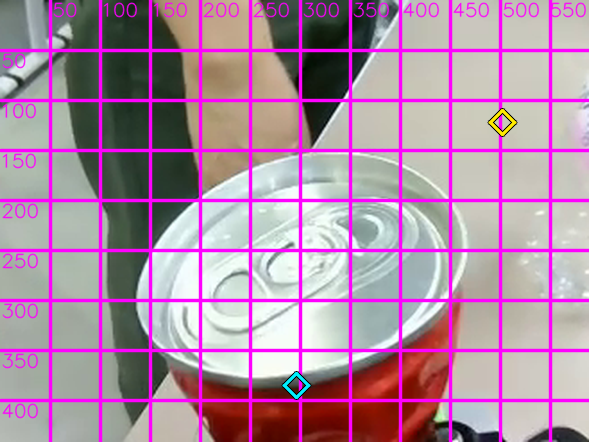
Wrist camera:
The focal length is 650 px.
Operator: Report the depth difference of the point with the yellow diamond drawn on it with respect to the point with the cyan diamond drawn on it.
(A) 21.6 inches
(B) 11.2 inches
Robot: (B)
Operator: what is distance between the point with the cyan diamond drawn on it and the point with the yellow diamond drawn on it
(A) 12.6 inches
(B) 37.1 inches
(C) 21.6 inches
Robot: (A)
